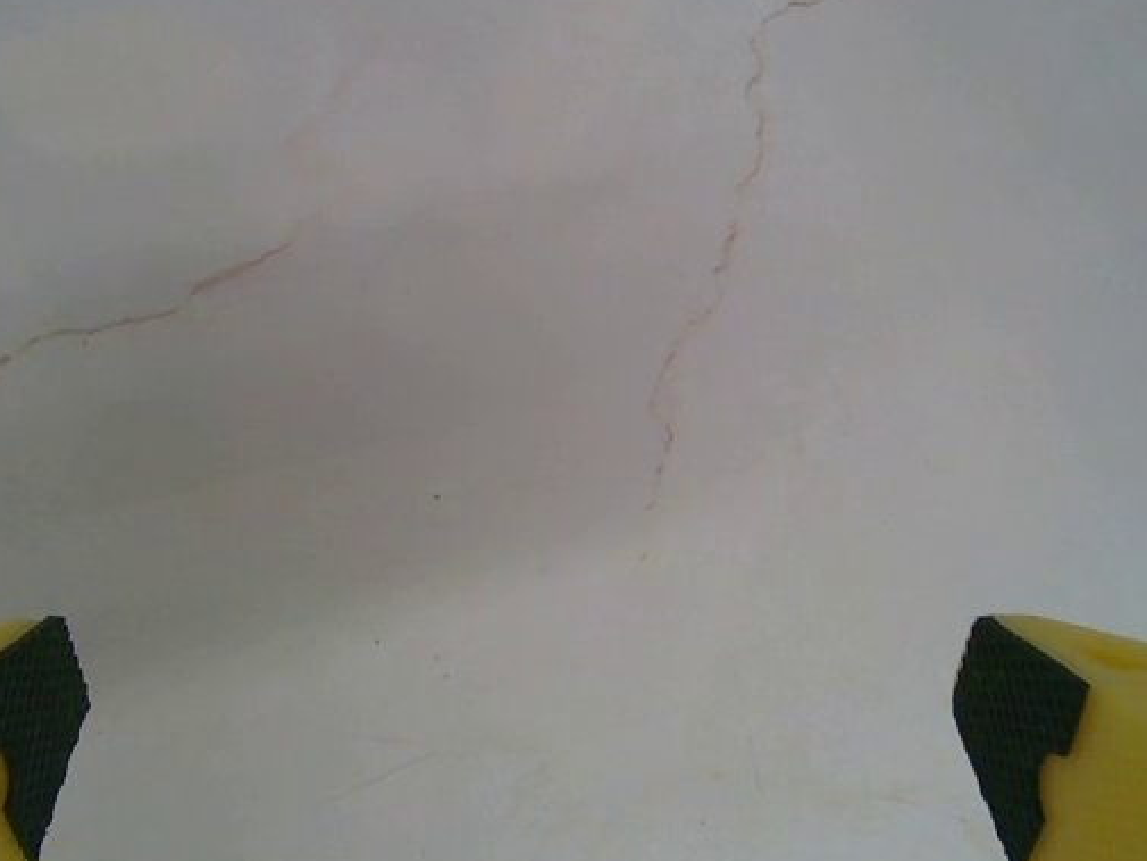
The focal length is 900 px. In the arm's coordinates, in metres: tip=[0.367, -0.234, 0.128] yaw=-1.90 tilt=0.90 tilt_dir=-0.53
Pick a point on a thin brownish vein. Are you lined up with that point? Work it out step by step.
Thin brownish vein: pixel (662, 398)
Spot straight below the gripper: (396, 699)
Error right in the picture ≈ 0.065 m
Error up in the picture ≈ 0.072 m
Picture right, in the arm's axes = (cos(yaw), sin(yaw)) = (cos(-1.90), sin(-1.90)) = (-0.323, -0.946)
Picture up, in the arm's axes = (-sin(yaw), cos(yaw)) = (0.946, -0.323)
Move = error right × picture right + error up × picture up = 0.065 × (-0.323, -0.946) + 0.072 × (0.946, -0.323) = (0.047, -0.085) m
Target = tip + move = (0.367, -0.234) + (0.047, -0.085) = (0.414, -0.319) m
Length of the move = √(0.047² + (-0.085)²) = 0.097 m
Lined up (within 0.02 m)? 0.097 ≥ 0.02, so no
